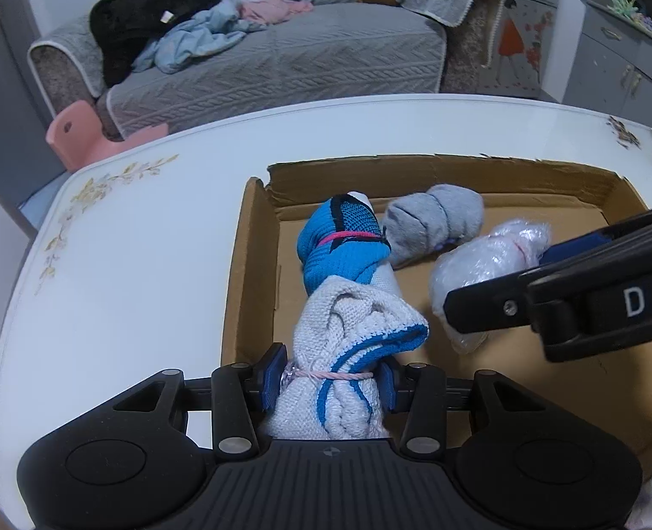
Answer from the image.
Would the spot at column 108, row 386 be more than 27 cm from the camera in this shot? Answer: nope
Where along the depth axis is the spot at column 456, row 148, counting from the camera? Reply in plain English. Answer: The photo places the spot at column 456, row 148 at a depth of 27.4 cm.
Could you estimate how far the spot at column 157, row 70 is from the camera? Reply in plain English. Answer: The estimated depth of the spot at column 157, row 70 from the camera is 70.4 cm.
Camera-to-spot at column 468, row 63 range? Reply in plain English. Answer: The spot at column 468, row 63 appears at a camera distance of 82.5 cm.
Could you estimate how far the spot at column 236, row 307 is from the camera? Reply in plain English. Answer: The camera is separated from the spot at column 236, row 307 by 14.7 cm.
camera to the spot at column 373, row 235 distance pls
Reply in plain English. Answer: The distance between the lens and the spot at column 373, row 235 is 16.0 cm.
